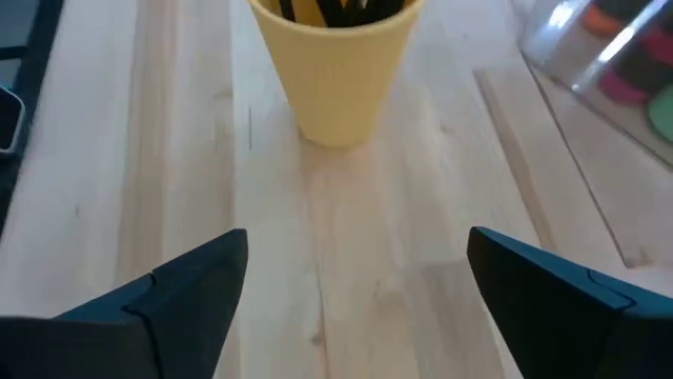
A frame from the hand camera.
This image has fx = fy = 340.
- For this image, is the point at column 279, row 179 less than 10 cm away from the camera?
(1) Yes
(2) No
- 2
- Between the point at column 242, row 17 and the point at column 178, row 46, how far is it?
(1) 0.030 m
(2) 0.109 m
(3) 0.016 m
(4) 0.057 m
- 4
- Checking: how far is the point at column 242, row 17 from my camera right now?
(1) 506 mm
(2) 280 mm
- 2
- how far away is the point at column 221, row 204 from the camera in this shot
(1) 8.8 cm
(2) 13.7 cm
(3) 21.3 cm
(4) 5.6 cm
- 3
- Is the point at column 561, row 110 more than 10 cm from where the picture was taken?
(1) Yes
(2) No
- 1
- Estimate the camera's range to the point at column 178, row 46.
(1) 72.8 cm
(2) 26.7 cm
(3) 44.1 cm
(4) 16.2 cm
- 2
